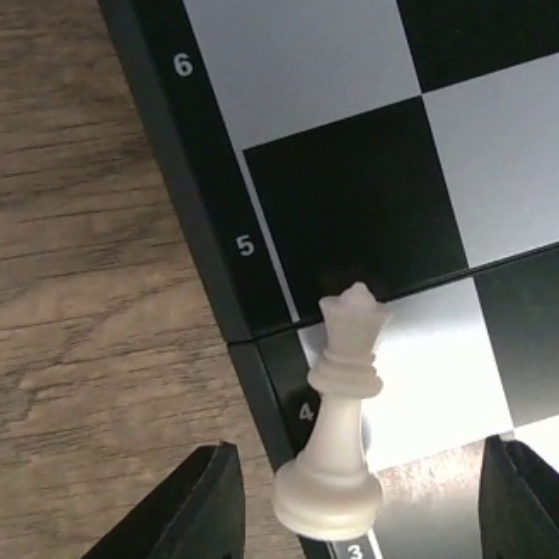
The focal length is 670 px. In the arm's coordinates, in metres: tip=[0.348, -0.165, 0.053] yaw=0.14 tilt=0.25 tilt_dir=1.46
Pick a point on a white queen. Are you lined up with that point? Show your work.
White queen: at (341, 414)
Going straight down, the gripper lands at: (356, 423)
Gap right in the picture: about -0.003 m
Gap up in the picture: about 0.002 m
Picture right, in the arm's axes = (cos(yaw), sin(yaw)) = (cos(0.14), sin(0.14)) = (0.990, 0.140)
Picture up, in the arm's axes = (-sin(yaw), cos(yaw)) = (-0.140, 0.990)
Move = gap right * picture right + gap up * picture up = -0.003 * (0.990, 0.140) + 0.002 * (-0.140, 0.990) = (-0.003, 0.002) m
New position = tip + move = (0.348, -0.165) + (-0.003, 0.002) = (0.345, -0.163) m
Length of the move = sqrt((-0.003)^2 + 0.002^2) = 0.004 m
Lined up (within 0.02 m)? 0.004 < 0.02, so yes
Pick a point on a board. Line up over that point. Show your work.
Board: at (172, 96)
Going straight down, the gripper lands at: (356, 423)
Gap right in the picture: about -0.030 m
Gap up in the picture: about 0.055 m
Picture right, in the arm's axes = (cos(yaw), sin(yaw)) = (cos(0.14), sin(0.14)) = (0.990, 0.140)
Picture up, in the arm's axes = (-sin(yaw), cos(yaw)) = (-0.140, 0.990)
Move = gap right * picture right + gap up * picture up = -0.030 * (0.990, 0.140) + 0.055 * (-0.140, 0.990) = (-0.037, 0.050) m
New position = tip + move = (0.348, -0.165) + (-0.037, 0.050) = (0.311, -0.115) m
Length of the move = sqrt((-0.037)^2 + 0.050^2) = 0.062 m
Lined up to begin with (within 0.02 m)? 0.062 >= 0.02, so no
